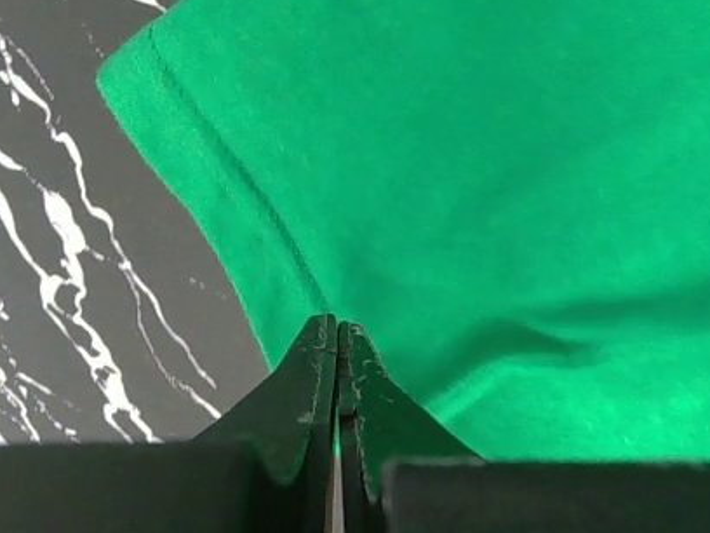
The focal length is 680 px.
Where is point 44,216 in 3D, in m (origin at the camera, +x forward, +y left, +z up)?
(0.212, 0.098, 0.016)

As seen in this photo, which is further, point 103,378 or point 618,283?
point 103,378

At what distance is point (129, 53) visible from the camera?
144 millimetres

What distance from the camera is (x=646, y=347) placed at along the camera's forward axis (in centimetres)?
13.8

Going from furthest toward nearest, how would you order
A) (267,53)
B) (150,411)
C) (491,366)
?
(150,411)
(491,366)
(267,53)

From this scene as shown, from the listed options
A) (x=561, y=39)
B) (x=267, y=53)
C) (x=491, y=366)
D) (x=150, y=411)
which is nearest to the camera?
(x=561, y=39)

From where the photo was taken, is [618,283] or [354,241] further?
[354,241]

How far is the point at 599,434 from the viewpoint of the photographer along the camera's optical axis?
15.8 cm

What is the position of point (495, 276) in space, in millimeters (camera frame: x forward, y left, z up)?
(145, -30, -2)

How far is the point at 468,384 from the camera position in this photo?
6.29 inches

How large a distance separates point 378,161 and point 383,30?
28 mm

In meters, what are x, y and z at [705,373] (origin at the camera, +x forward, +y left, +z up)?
(0.137, -0.071, -0.022)

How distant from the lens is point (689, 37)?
0.105 m

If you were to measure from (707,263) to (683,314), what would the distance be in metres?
0.012

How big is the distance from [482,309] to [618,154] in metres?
0.046

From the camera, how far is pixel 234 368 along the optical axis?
0.690 feet

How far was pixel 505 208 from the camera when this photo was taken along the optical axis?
135 mm

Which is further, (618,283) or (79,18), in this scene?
(79,18)

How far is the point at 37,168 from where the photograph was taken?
200mm

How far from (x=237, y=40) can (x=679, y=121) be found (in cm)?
8.3

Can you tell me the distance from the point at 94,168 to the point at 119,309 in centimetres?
5.2

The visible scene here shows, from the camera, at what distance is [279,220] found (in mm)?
157

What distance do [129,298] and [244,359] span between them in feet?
0.141
